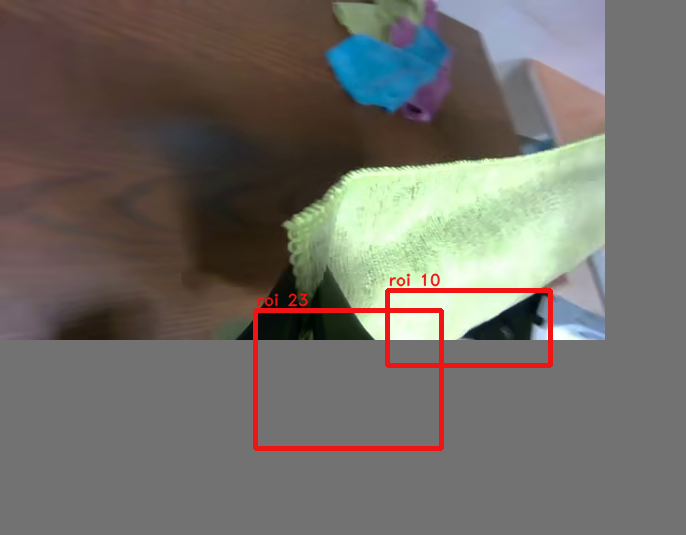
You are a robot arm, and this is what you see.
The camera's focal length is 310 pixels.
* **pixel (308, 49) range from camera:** 56.5 centimeters.
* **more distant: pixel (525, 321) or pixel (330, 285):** Pixel (525, 321).
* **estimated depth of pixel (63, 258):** 29.9 centimeters.
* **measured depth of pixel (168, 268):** 34.3 centimeters.
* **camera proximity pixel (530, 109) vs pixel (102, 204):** Pixel (102, 204).
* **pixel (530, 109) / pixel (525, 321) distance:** 100.2 centimeters.
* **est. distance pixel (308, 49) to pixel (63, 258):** 47.6 centimeters.
